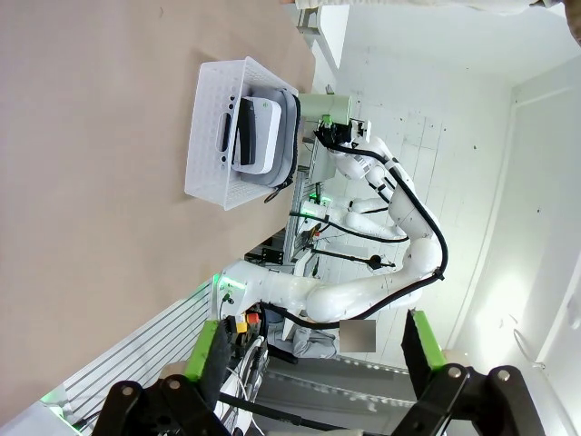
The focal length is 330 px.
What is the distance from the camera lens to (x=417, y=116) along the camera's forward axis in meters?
3.169

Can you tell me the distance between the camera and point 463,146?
307.1cm

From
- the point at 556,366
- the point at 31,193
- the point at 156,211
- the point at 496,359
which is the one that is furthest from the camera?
the point at 496,359

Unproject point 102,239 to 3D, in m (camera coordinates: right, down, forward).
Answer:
(-0.214, 0.005, 0.318)

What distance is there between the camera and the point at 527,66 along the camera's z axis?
7.037 ft

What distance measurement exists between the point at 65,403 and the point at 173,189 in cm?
41.7

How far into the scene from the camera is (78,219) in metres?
0.277

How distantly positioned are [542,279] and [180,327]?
8.233 ft

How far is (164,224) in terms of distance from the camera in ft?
1.433

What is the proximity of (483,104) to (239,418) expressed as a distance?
11.524 ft

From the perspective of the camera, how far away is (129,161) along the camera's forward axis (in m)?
0.334

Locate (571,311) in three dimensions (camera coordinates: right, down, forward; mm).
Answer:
(1830, 507, 1601)

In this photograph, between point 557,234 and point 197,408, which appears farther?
point 557,234

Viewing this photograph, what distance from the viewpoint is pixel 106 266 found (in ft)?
1.090

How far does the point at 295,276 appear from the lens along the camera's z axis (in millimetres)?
1045

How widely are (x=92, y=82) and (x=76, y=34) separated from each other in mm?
52

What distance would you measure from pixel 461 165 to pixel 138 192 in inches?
135.37

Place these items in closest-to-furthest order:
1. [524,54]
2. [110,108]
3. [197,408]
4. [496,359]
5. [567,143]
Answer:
1. [197,408]
2. [110,108]
3. [567,143]
4. [524,54]
5. [496,359]

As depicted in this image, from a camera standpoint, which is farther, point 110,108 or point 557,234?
point 557,234

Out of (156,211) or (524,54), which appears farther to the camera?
(524,54)

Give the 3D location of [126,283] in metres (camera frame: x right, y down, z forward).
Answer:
(-0.216, 0.062, 0.375)

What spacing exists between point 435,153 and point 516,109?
3.439ft

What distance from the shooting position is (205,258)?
1.940 feet
